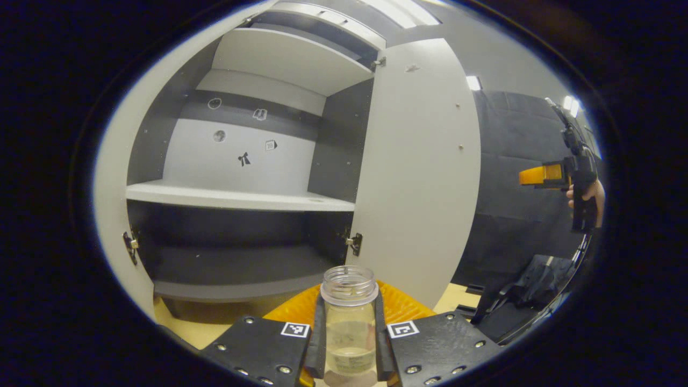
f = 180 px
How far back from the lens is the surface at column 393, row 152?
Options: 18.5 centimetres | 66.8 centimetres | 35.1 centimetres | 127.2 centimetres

35.1 centimetres

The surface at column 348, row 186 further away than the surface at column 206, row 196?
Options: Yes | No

Yes

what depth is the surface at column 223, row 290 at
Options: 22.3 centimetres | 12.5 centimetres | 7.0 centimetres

22.3 centimetres

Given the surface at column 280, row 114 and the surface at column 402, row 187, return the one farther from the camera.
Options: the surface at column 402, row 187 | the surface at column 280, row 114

the surface at column 280, row 114

